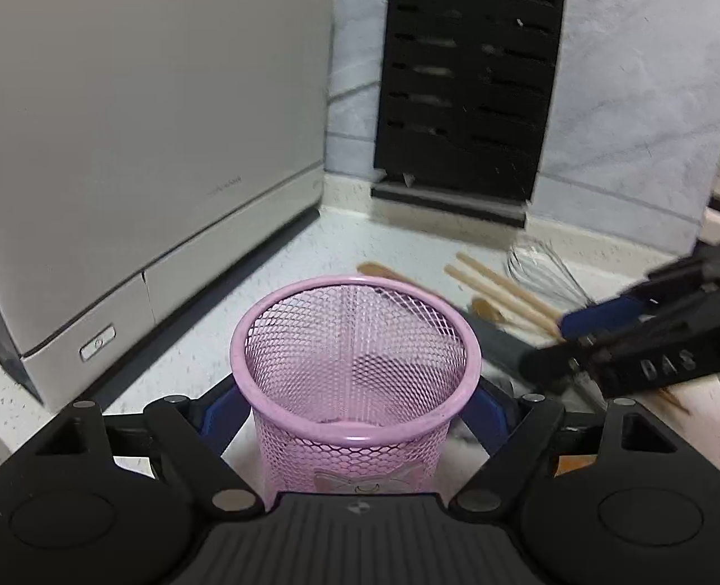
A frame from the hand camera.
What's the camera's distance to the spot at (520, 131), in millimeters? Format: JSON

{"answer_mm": 342}

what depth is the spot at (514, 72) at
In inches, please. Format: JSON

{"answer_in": 12.4}

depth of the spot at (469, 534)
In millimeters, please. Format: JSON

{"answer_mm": 53}

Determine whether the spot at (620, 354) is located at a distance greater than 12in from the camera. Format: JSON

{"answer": false}

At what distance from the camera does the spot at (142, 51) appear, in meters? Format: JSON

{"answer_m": 0.177}

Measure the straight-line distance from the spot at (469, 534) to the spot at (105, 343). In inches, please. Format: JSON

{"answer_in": 9.3}

